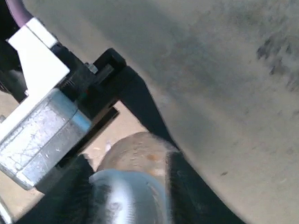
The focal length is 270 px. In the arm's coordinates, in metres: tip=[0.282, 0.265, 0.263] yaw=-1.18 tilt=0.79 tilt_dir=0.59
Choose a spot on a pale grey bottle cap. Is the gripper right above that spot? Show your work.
Pale grey bottle cap: pixel (129, 209)
Where the gripper would land: (130, 167)
Gap right in the picture ≈ 0.001 m
Gap up in the picture ≈ -0.012 m
Picture right, in the arm's axes = (cos(yaw), sin(yaw)) = (cos(-1.18), sin(-1.18)) = (0.381, -0.925)
Picture up, in the arm's axes = (-sin(yaw), cos(yaw)) = (0.925, 0.381)
Move = gap right × picture right + gap up × picture up = 0.001 × (0.381, -0.925) + (-0.012) × (0.925, 0.381) = (-0.011, -0.005) m
Target = tip + move = (0.282, 0.265) + (-0.011, -0.005) = (0.271, 0.260) m
Distance to move = √((-0.011)² + (-0.005)²) = 0.012 m
Lined up (within 0.02 m)? 0.012 < 0.02, so yes
